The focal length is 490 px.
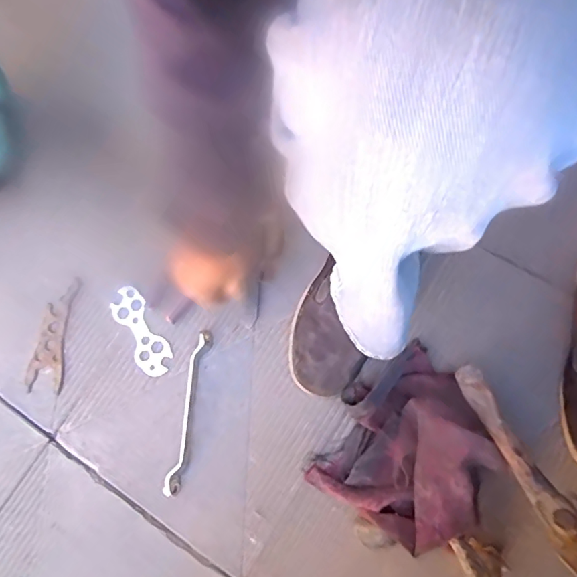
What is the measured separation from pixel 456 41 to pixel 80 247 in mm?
653

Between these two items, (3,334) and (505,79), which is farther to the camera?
(3,334)

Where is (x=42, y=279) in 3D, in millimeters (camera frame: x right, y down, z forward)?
(-335, -12, 673)

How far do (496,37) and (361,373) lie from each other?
0.478m

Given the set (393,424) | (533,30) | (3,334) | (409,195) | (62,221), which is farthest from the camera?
(62,221)

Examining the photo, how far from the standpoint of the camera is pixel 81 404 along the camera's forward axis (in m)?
0.611

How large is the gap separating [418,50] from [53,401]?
614mm

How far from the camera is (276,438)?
585mm

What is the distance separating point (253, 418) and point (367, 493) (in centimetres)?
15.6

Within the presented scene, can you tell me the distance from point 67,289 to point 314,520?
431 mm

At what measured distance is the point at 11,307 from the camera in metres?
0.657

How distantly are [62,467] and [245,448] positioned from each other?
22.2 cm

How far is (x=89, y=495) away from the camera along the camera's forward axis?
1.907ft

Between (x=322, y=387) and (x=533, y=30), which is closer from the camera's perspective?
(x=533, y=30)

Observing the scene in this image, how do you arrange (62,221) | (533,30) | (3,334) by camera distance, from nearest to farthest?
(533,30), (3,334), (62,221)

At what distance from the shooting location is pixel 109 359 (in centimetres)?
62.9

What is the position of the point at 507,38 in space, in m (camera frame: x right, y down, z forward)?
(0.062, -0.070, 0.139)

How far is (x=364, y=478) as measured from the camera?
527 millimetres

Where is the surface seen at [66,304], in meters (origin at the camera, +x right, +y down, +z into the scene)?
(-0.294, 0.022, 0.655)

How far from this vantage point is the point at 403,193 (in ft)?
0.548

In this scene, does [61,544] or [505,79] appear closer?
[505,79]

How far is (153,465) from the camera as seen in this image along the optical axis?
1.891 feet

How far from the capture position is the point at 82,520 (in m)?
0.573
